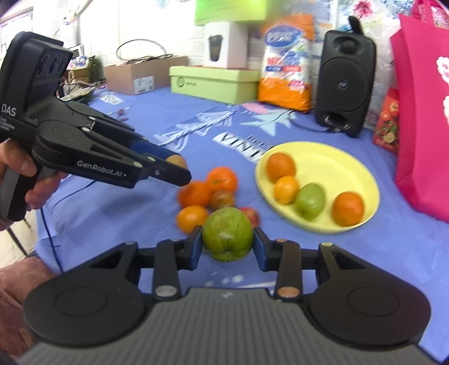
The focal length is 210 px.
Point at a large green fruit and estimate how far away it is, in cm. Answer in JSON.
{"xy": [228, 233], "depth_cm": 11.7}
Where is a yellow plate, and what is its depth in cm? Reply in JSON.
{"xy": [331, 162], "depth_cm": 32.4}
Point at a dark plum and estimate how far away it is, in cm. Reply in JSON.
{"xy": [223, 199], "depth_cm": 23.1}
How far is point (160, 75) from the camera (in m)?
0.691
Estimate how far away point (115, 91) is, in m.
0.739
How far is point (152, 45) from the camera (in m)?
0.833
